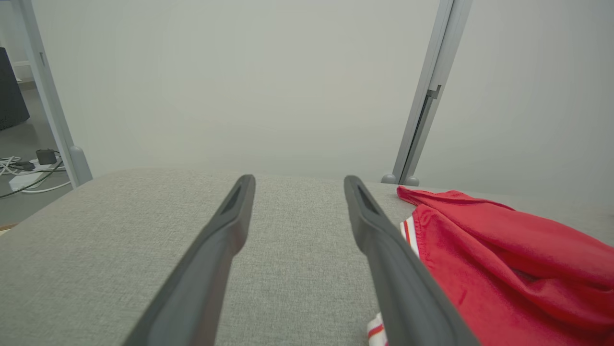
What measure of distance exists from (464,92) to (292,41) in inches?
17.38

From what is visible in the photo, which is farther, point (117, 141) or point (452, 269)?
point (117, 141)

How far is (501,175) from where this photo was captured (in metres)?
0.680

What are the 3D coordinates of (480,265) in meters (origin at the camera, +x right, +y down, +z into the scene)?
(0.167, 0.091, 0.219)

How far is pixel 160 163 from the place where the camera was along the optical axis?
722 mm

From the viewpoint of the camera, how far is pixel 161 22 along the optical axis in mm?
536

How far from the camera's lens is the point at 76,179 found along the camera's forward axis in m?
0.767

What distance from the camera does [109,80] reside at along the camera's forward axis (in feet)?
1.979

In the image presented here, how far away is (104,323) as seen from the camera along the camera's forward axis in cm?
17.5

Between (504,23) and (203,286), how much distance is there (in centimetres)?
73.5

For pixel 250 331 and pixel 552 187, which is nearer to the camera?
pixel 250 331

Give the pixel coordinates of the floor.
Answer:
[46,202]

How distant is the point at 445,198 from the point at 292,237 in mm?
216

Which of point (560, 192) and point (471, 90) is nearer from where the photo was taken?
point (471, 90)

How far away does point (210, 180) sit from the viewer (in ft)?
1.248

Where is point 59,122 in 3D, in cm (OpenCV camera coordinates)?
(-73.6, -14.0, 67.8)

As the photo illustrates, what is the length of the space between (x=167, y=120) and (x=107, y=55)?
0.206m

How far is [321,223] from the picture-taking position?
11.39 inches
